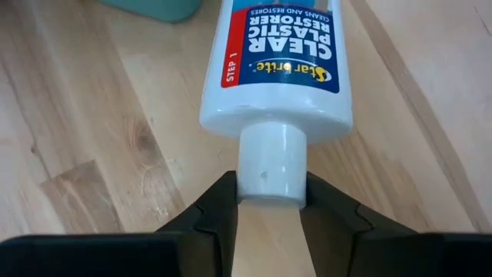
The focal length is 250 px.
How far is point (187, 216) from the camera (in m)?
0.07
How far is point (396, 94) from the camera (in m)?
0.19
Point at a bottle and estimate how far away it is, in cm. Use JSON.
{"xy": [277, 100], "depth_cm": 9.2}
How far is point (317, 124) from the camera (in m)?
0.10
